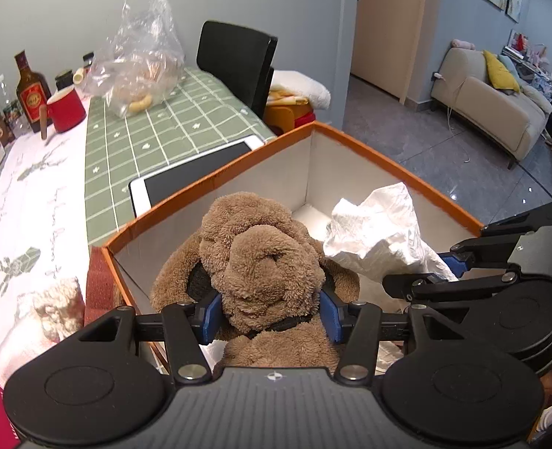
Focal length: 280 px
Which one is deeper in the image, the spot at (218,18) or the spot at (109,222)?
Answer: The spot at (218,18).
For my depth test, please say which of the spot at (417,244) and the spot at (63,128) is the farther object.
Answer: The spot at (63,128).
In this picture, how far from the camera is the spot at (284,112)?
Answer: About 83.8 centimeters.
